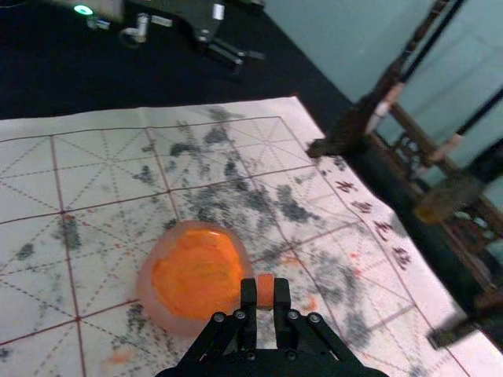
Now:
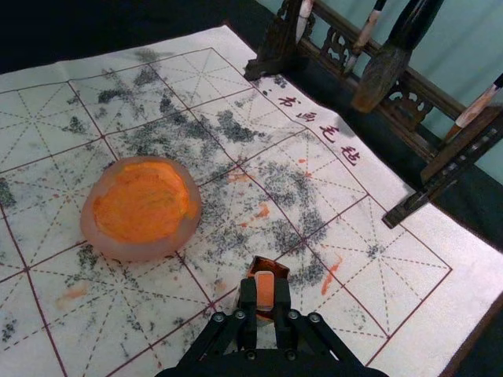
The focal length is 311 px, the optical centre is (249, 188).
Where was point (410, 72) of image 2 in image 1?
[484, 201]
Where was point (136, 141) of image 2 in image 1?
[198, 202]
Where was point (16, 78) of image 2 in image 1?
[101, 117]
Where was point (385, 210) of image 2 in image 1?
[430, 326]
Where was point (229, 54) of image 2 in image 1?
[294, 126]
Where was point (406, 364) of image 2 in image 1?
out of view
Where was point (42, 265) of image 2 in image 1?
[92, 317]
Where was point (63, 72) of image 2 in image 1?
[142, 118]
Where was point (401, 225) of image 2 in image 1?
[447, 349]
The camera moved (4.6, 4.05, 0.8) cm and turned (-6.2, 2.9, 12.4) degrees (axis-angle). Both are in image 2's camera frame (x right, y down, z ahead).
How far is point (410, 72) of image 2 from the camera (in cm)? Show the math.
Match in image 1: (484, 201)
Lens distortion: small
Without the rotation = (484, 201) rotated by (6.2, -2.9, -12.4) degrees = (456, 120)
Parallax in y = 120 - 72 = 48 px
Pixels from centre = 120 - 188 = -68 px
Depth = (focal length * move down - pixels from centre * move ahead) / parallax = (311 * 4.05 - (-68) * 0.8) / 48 = (1259.55 - (-54.4)) / 48 = 1313.95 / 48 = 27.4 cm
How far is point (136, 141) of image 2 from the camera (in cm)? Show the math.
Match in image 1: (198, 202)
Lens distortion: small
Without the rotation = (198, 202) rotated by (6.2, -2.9, -12.4) degrees = (182, 181)
Parallax in x = 182 - 136 = 46 px
Pixels from centre = 182 - 249 = -67 px
Depth = (focal length * move right - pixels from centre * move ahead) / parallax = (311 * 4.6 - (-67) * 0.8) / 46 = (1430.6 - (-53.6)) / 46 = 1484.2 / 46 = 32.3 cm
